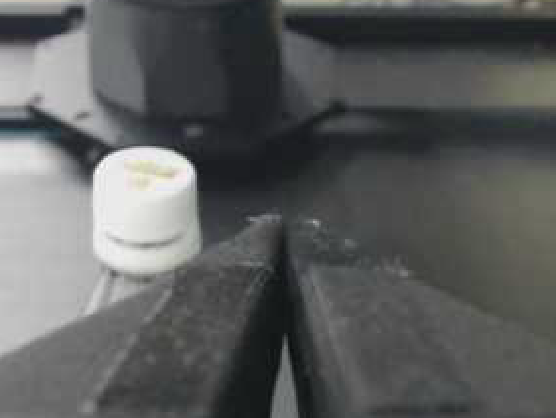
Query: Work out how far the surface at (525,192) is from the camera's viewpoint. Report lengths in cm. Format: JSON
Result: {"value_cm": 75.4}
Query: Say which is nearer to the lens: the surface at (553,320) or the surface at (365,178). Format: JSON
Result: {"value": "surface at (553,320)"}
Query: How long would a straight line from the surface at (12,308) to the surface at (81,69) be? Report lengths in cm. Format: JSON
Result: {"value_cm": 21.6}
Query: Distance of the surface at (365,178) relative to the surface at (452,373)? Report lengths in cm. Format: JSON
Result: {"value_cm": 67.6}
